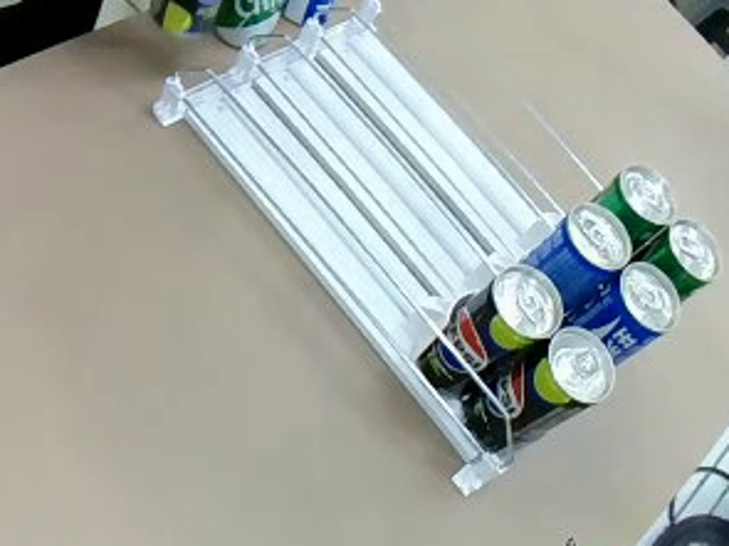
how far away is the surface at (x=156, y=114) from the camera in this shot
A: 347 mm
B: 1337 mm
C: 681 mm
D: 2624 mm
C: 681 mm

Quick one: depth of the surface at (x=391, y=18)?
A: 1269 mm
B: 843 mm
C: 1911 mm
D: 2877 mm
B: 843 mm

From this vantage point, how far off is the surface at (x=53, y=428)?
A: 255 mm
B: 537 mm
B: 537 mm

closer one? the surface at (x=707, y=184) / the surface at (x=525, y=403)
A: the surface at (x=525, y=403)
B: the surface at (x=707, y=184)
A: the surface at (x=525, y=403)

Using depth, how far is the surface at (x=707, y=184) from the surface at (x=475, y=87)?
A: 483 mm
B: 288 mm
B: 288 mm

From where the camera stands, is the surface at (x=475, y=87) or the surface at (x=97, y=364) closer?
A: the surface at (x=475, y=87)
B: the surface at (x=97, y=364)
B: the surface at (x=97, y=364)

